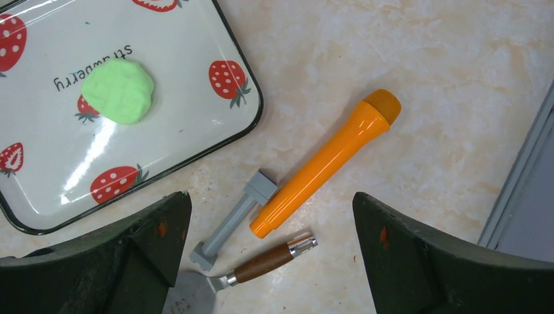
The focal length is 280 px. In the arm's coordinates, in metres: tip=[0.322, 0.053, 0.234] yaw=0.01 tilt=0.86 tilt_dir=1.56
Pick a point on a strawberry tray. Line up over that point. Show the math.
Strawberry tray: pixel (80, 159)
Going straight down, the gripper lands at: (267, 174)
Error right in the image ≈ -0.242 m
Error up in the image ≈ 0.016 m
Image right, in the arm's axes = (cos(yaw), sin(yaw)) = (cos(0.01), sin(0.01)) = (1.000, 0.010)
Image up, in the arm's axes = (-sin(yaw), cos(yaw)) = (-0.010, 1.000)
Move = error right × image right + error up × image up = -0.242 × (1.000, 0.010) + 0.016 × (-0.010, 1.000) = (-0.242, 0.014) m
Goal = tip + move = (0.322, 0.053) + (-0.242, 0.014) = (0.080, 0.067) m
Length of the move = √((-0.242)² + 0.014²) = 0.242 m
Lined up already (within 0.02 m)? 0.242 ≥ 0.02, so no
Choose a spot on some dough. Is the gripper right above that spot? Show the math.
Dough: pixel (118, 85)
Going straight down, the gripper lands at: (267, 174)
Error right in the image ≈ -0.183 m
Error up in the image ≈ 0.109 m
Image right, in the arm's axes = (cos(yaw), sin(yaw)) = (cos(0.01), sin(0.01)) = (1.000, 0.010)
Image up, in the arm's axes = (-sin(yaw), cos(yaw)) = (-0.010, 1.000)
Move = error right × image right + error up × image up = -0.183 × (1.000, 0.010) + 0.109 × (-0.010, 1.000) = (-0.184, 0.107) m
Goal = tip + move = (0.322, 0.053) + (-0.184, 0.107) = (0.138, 0.160) m
Length of the move = √((-0.184)² + 0.107²) = 0.213 m
Lined up (within 0.02 m)? 0.213 ≥ 0.02, so no
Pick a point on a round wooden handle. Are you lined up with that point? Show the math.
Round wooden handle: pixel (274, 258)
Going straight down, the gripper lands at: (267, 174)
Error right in the image ≈ 0.009 m
Error up in the image ≈ -0.105 m
Image right, in the arm's axes = (cos(yaw), sin(yaw)) = (cos(0.01), sin(0.01)) = (1.000, 0.010)
Image up, in the arm's axes = (-sin(yaw), cos(yaw)) = (-0.010, 1.000)
Move = error right × image right + error up × image up = 0.009 × (1.000, 0.010) + (-0.105) × (-0.010, 1.000) = (0.010, -0.105) m
Goal = tip + move = (0.322, 0.053) + (0.010, -0.105) = (0.332, -0.052) m
Length of the move = √(0.010² + (-0.105)²) = 0.105 m
Lined up (within 0.02 m)? 0.105 ≥ 0.02, so no
